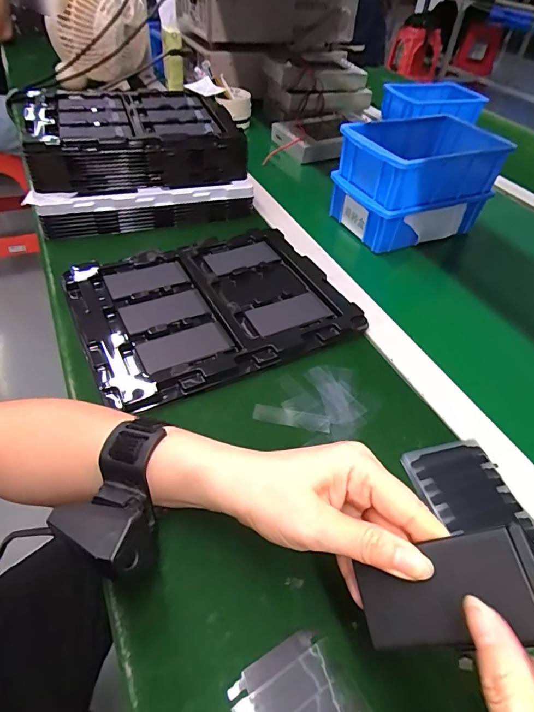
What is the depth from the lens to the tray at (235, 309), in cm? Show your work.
Opposite edges: (102, 398), (362, 311)
Physical size across the view: about 30.2 cm
Apparent size = sqrt((362 - 102)^2 + (398 - 311)^2) = 274 px
Focal length: about 420 px
Depth = focal length * physical size / apparent size = 420 * 30.2 / 274 = 46.3 cm
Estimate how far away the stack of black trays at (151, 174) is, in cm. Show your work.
Opposite edges: (25, 164), (248, 146)
Physical size across the view: about 31.9 cm
Apparent size = sqrt((248 - 25)^2 + (164 - 146)^2) = 224 px
Depth = focal length * physical size / apparent size = 420 * 31.9 / 224 = 59.8 cm
